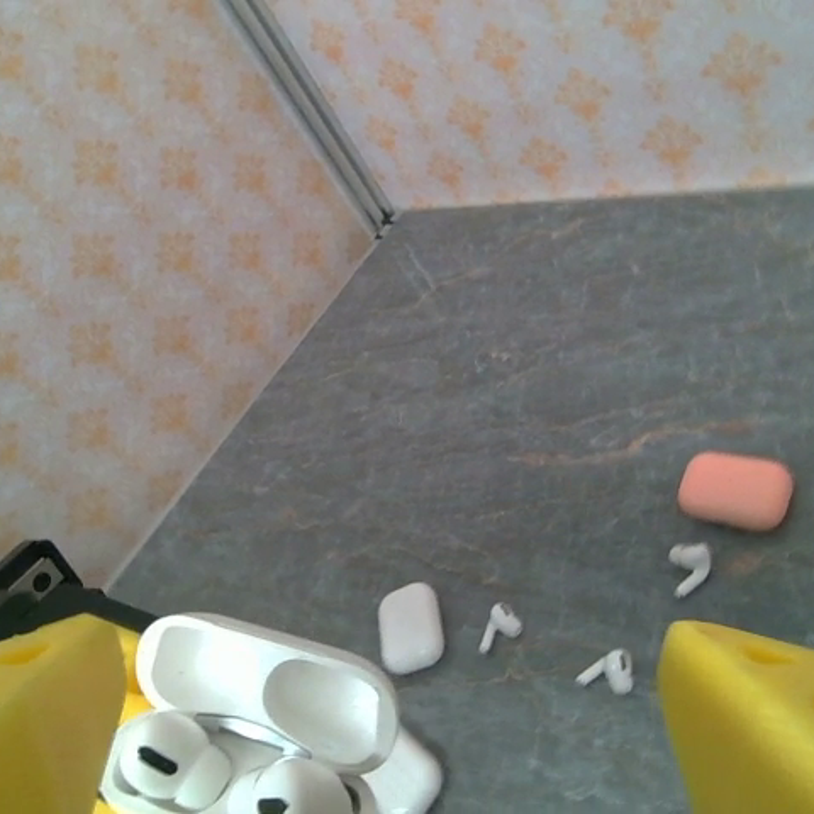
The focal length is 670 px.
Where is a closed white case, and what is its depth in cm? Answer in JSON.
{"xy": [411, 626], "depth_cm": 44.8}
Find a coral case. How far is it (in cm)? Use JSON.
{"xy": [735, 490], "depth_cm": 39.0}
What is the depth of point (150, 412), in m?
0.782
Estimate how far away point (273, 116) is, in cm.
83.2
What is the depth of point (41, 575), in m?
0.201
